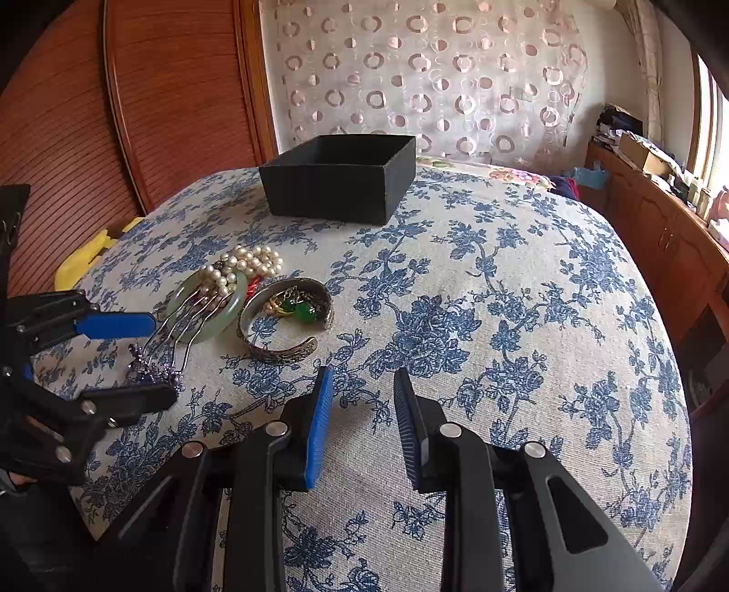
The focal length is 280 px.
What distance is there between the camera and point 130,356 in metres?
0.16

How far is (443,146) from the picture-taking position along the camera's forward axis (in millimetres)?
1781

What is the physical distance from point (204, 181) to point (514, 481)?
578 mm

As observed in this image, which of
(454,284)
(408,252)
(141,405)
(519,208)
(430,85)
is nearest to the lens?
(141,405)

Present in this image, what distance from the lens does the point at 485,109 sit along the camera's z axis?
1.47 m

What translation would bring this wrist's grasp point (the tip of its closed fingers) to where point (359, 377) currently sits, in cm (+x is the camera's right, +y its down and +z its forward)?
(-0.3, 0.0, 1.4)

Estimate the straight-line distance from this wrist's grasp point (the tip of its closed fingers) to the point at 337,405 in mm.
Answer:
18

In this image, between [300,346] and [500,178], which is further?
[500,178]

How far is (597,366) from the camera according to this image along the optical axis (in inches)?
5.01

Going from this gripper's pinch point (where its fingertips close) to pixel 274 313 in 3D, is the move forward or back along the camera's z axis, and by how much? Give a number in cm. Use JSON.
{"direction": "forward", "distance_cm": 4.8}

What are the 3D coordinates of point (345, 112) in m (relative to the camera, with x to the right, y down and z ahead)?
(-0.137, -1.502, 1.784)

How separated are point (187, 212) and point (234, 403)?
1.075ft

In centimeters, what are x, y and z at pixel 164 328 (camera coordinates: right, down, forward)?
(-15.3, 1.6, 17.6)

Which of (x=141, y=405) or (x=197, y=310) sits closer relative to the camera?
(x=141, y=405)

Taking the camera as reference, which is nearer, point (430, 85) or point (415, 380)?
point (415, 380)

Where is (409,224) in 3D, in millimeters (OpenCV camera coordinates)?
(42, -75, 244)

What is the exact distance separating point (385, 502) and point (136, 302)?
26.2 centimetres

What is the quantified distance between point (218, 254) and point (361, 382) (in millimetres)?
189

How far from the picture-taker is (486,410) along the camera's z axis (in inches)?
4.83

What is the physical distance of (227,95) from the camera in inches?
35.11

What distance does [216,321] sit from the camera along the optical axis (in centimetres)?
16.7

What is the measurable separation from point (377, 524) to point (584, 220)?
1.198ft

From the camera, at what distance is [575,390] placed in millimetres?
120

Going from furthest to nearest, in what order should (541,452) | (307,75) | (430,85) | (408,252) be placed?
(307,75) > (430,85) > (408,252) > (541,452)

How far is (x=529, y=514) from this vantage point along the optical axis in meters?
0.05

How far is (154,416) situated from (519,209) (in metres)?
0.37

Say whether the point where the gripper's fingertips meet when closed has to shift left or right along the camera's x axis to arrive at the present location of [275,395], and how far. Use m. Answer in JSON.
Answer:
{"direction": "left", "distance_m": 0.047}
